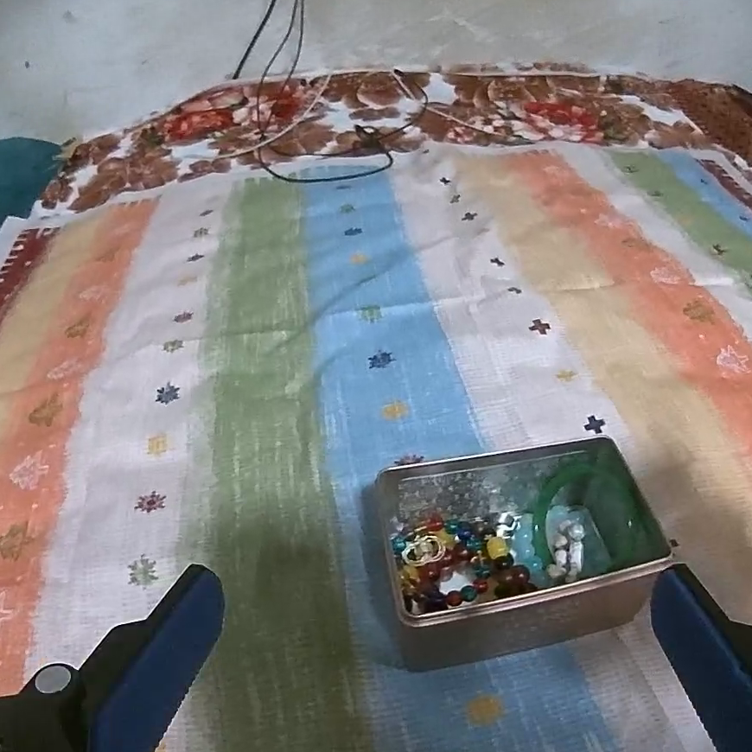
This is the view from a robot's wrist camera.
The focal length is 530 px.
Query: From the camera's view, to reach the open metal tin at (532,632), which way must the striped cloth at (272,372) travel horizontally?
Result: right
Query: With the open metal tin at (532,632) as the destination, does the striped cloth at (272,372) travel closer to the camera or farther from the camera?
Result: closer
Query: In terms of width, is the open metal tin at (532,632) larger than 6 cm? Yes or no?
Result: Yes.
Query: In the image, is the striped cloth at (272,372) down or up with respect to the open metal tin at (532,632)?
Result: up
